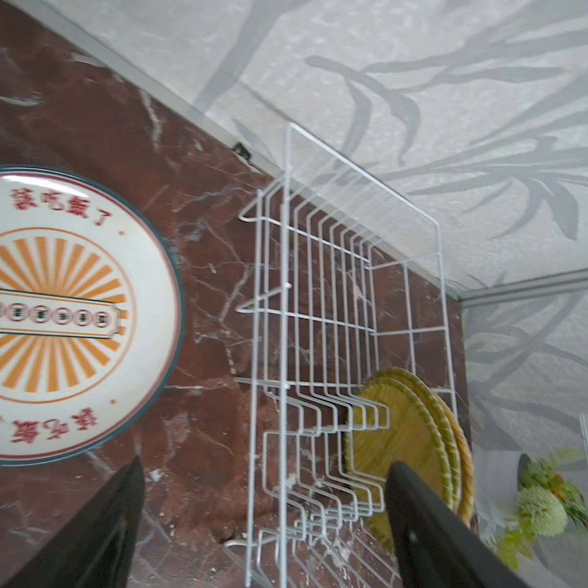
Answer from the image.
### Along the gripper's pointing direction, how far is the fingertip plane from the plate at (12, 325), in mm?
roughly 139 mm

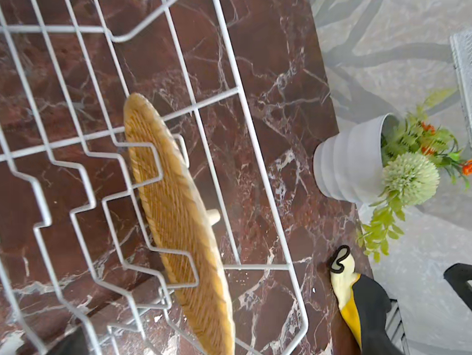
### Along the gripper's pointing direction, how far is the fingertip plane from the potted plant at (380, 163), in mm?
roughly 309 mm

